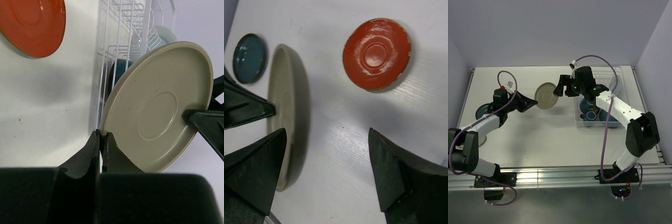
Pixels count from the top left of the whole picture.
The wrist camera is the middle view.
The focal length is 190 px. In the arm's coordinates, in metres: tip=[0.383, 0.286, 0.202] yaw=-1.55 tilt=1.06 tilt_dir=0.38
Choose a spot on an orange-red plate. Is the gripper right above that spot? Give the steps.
Orange-red plate: at (377, 53)
Going straight down, the gripper lands at: (391, 129)
Error right in the image ≈ -0.015 m
Error up in the image ≈ 0.130 m
Image right, in the arm's axes = (cos(yaw), sin(yaw)) = (cos(-1.55), sin(-1.55)) = (0.021, -1.000)
Image up, in the arm's axes = (-sin(yaw), cos(yaw)) = (1.000, 0.021)
Move = error right * image right + error up * image up = -0.015 * (0.021, -1.000) + 0.130 * (1.000, 0.021) = (0.130, 0.018) m
Target = tip + move = (0.383, 0.286) + (0.130, 0.018) = (0.513, 0.304) m
Length of the move = sqrt(0.130^2 + 0.018^2) = 0.131 m
Lined up (within 0.02 m)? 0.131 >= 0.02, so no
